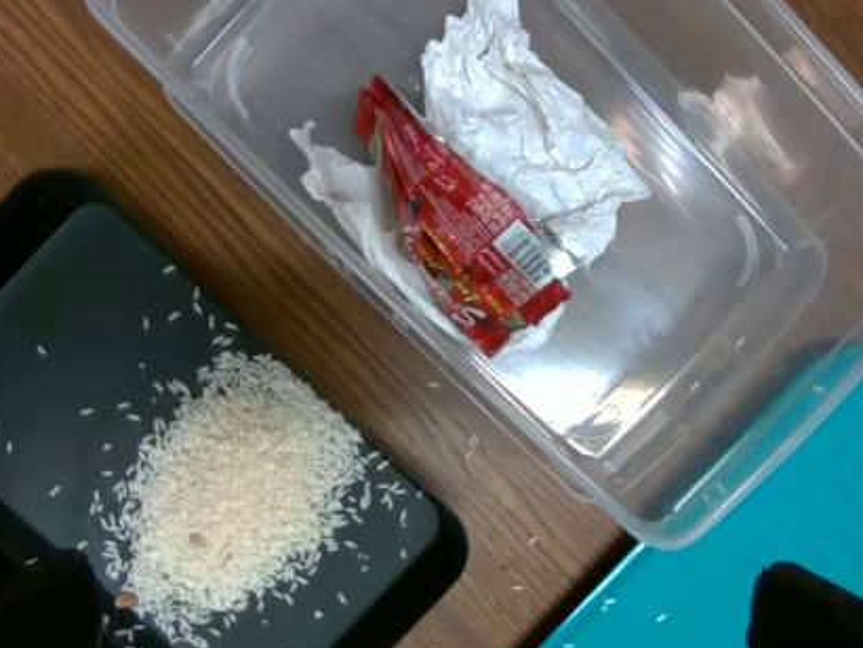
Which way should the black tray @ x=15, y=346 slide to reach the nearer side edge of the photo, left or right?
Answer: left
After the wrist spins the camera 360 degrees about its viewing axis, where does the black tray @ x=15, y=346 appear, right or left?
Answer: left
